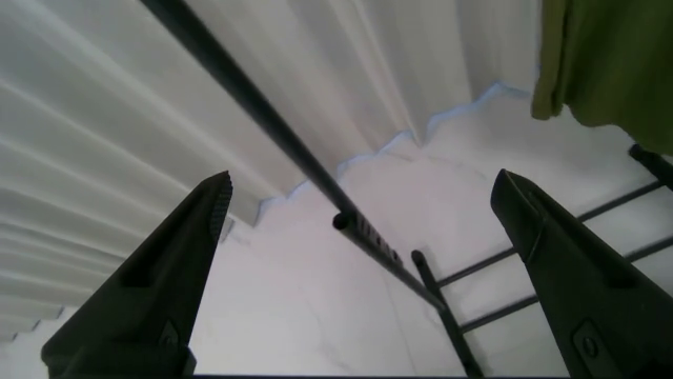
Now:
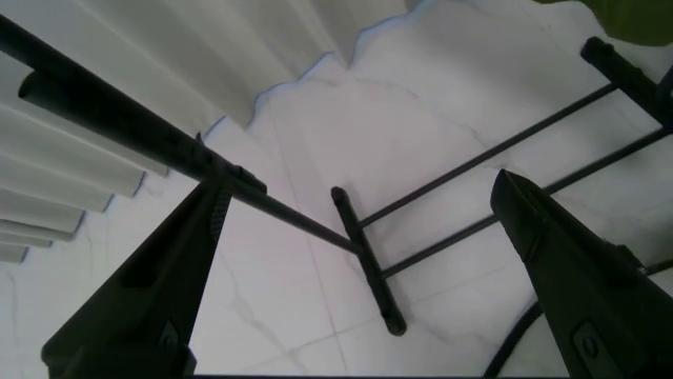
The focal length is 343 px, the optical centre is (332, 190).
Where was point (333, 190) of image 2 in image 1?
[413, 252]
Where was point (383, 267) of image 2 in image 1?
[460, 324]
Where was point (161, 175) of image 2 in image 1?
[249, 224]
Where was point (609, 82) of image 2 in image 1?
[656, 180]
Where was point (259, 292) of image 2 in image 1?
[345, 337]
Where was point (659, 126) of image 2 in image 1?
out of view
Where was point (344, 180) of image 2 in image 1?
[421, 244]
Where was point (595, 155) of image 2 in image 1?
[647, 239]
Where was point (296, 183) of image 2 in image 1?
hidden
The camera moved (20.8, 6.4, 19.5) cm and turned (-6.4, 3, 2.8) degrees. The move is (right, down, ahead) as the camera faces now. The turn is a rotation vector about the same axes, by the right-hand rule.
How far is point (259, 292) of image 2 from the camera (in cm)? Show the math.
Same point in image 1: (345, 337)
Lens distortion: small
With the camera's turn undone = (345, 337) rotated by (6.4, -3, -2.8) degrees = (333, 293)
Shift in x = 333 - 259 = 74 px
Pixels from centre = 333 - 332 = 1 px
Depth = (focal length * move right - pixels from centre * move ahead) / shift = (343 * 20.8 - 1 * 19.5) / 74 = (7134.4 - 19.5) / 74 = 7114.9 / 74 = 96.1 cm
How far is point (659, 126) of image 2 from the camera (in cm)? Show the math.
Same point in image 1: out of view, so can't triangulate
Depth ~ 70.6 cm
